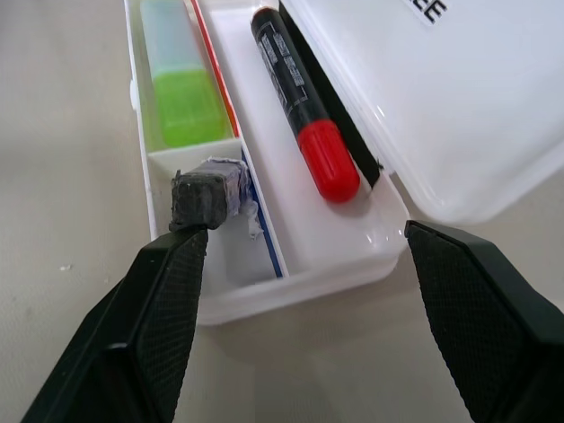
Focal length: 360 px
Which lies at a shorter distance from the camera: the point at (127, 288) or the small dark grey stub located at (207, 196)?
the point at (127, 288)
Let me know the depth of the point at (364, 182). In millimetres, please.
134 millimetres
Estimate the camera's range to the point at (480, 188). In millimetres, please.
99 millimetres
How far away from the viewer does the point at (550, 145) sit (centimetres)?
8.4 centimetres
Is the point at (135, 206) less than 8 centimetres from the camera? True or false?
false
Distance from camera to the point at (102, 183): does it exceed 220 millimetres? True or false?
false
